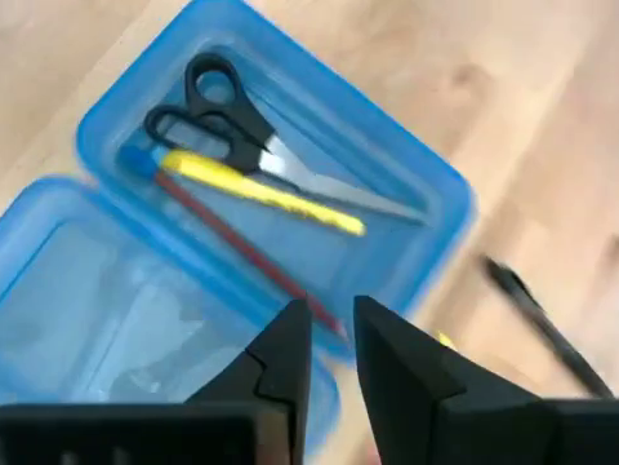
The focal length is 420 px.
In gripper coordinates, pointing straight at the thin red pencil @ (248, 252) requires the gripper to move down.
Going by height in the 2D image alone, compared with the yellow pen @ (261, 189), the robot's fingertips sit lower.
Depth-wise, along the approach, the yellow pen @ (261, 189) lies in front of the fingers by 0.160 m.
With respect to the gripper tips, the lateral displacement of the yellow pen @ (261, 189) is 0.028 m to the left.
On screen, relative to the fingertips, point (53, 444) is lower.
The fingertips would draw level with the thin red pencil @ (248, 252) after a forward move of 0.152 m.
